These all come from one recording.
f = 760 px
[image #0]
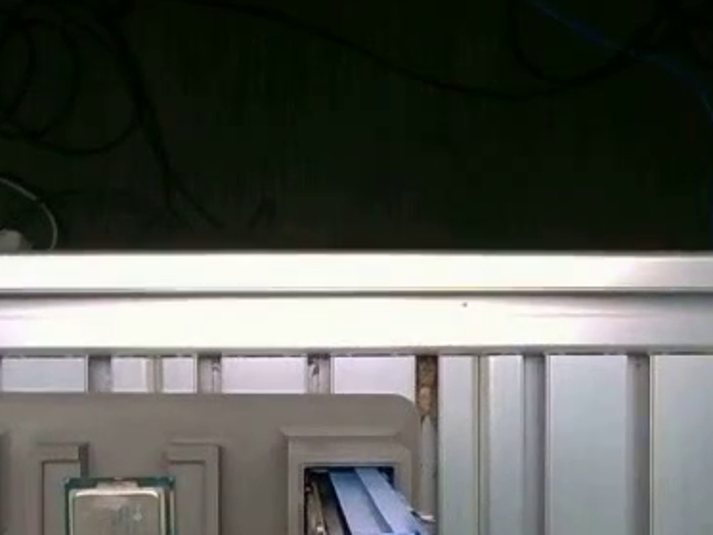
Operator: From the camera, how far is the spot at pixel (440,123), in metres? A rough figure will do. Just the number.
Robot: 1.13
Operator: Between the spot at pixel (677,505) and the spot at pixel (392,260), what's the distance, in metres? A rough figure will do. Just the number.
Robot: 0.14
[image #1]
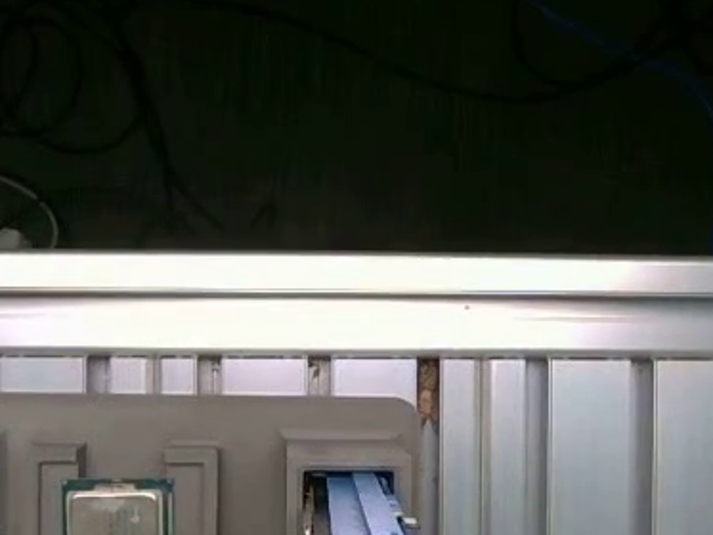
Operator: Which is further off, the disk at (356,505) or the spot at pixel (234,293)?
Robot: spot at pixel (234,293)
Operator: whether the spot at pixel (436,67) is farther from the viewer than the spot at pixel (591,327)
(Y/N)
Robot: Y
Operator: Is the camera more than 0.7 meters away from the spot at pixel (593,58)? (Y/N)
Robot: Y
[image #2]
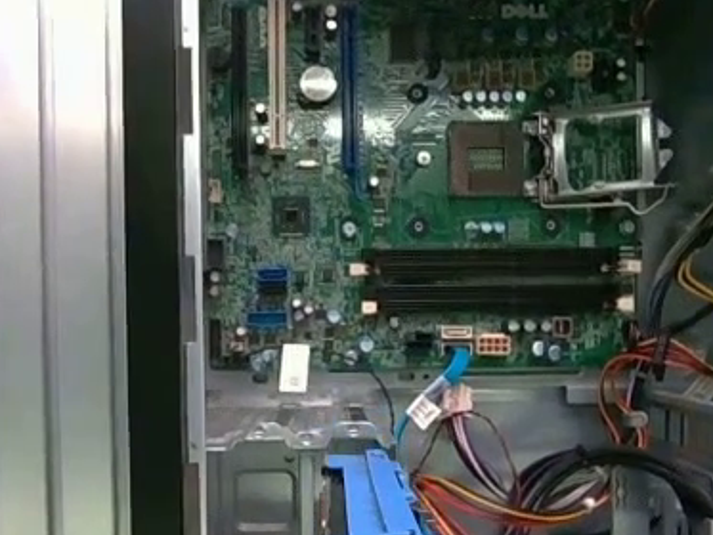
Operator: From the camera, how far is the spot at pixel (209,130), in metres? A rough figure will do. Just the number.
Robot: 0.43
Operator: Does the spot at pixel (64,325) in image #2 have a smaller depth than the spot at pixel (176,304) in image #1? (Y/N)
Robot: N
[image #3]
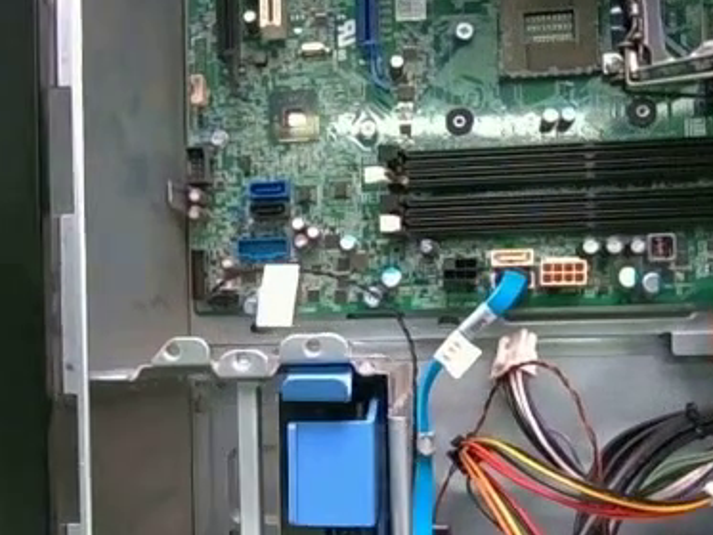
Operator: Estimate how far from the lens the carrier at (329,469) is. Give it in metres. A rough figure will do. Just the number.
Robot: 0.18
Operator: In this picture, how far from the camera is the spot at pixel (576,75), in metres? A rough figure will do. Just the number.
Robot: 0.33
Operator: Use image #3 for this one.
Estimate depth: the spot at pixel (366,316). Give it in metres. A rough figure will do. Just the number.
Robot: 0.33
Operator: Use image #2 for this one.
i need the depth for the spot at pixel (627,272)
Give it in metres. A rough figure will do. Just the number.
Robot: 0.42
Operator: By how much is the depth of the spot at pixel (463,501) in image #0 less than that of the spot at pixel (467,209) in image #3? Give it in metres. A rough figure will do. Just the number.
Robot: 0.05
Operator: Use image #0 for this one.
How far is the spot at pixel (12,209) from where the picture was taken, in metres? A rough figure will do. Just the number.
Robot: 1.07
